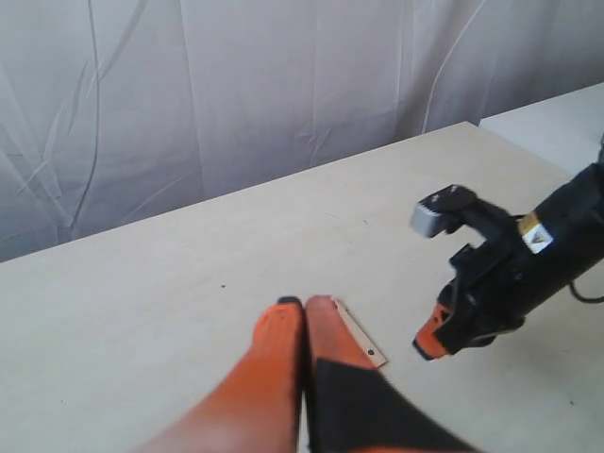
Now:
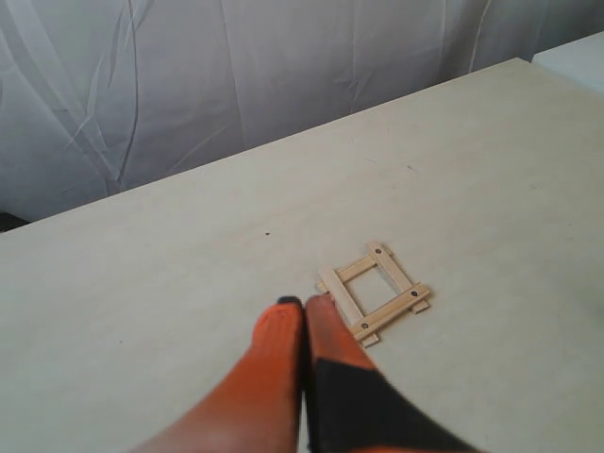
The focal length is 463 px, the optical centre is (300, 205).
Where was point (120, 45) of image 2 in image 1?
[82, 94]
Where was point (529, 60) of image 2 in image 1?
[477, 124]
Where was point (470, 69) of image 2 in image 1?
[423, 130]
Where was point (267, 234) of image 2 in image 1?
[223, 287]
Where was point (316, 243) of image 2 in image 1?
[273, 296]
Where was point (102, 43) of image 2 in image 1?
[64, 91]
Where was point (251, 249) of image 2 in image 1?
[206, 303]
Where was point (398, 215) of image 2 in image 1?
[355, 270]
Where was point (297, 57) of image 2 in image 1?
[260, 112]
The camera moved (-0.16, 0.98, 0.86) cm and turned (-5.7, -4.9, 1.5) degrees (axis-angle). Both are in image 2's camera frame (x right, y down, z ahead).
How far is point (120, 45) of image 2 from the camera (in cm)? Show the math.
Match in image 1: (82, 94)
Lens distortion: small
Without the rotation = (82, 94) rotated by (5.7, 4.9, -1.5) degrees = (120, 54)
Parallax in y = 54 - 45 = 9 px, too small to triangulate
Estimated depth ≈ 71.8 cm
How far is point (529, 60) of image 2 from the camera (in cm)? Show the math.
Match in image 1: (477, 124)
Lens distortion: small
Without the rotation = (477, 124) rotated by (5.7, 4.9, -1.5) degrees = (526, 66)
Parallax in y = 66 - 60 = 6 px, too small to triangulate
Estimated depth ≈ 120.7 cm
